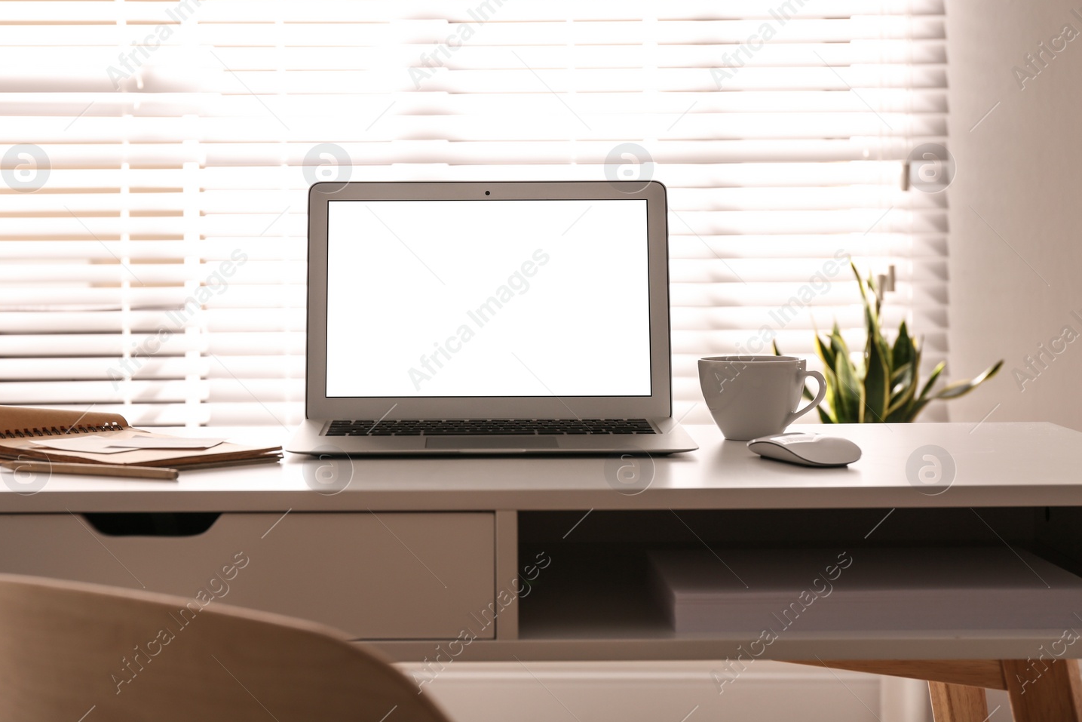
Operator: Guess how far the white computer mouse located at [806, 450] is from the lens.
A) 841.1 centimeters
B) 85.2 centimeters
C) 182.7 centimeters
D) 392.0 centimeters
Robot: B
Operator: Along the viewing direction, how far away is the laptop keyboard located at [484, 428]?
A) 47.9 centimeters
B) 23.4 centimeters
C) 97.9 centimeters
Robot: C
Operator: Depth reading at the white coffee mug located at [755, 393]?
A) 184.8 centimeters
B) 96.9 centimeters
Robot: B
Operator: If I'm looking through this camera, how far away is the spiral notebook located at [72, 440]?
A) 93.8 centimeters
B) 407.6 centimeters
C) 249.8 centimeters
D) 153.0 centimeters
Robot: A
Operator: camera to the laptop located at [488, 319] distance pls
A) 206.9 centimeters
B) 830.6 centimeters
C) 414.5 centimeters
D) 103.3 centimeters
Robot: D
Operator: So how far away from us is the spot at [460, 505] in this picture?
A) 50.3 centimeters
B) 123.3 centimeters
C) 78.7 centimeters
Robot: C
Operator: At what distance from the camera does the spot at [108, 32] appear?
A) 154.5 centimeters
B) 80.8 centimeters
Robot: A
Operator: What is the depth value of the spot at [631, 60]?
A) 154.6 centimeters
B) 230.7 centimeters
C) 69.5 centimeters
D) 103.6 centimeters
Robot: A
